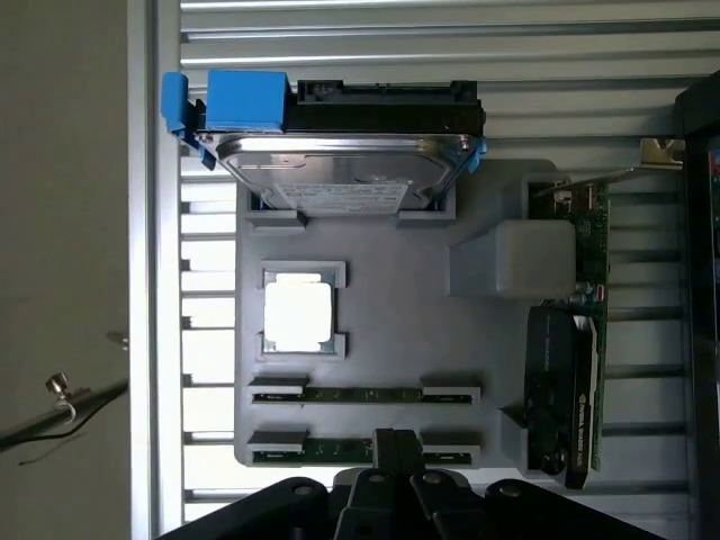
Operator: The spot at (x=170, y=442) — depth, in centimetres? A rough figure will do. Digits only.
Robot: 30
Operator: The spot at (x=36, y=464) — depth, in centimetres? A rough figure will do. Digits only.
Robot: 118
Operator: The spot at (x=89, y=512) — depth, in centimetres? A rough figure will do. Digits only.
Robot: 117
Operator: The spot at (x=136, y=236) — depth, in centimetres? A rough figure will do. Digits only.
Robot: 31
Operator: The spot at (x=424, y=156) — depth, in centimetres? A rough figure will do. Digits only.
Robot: 16
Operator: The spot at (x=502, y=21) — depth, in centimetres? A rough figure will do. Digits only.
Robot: 31
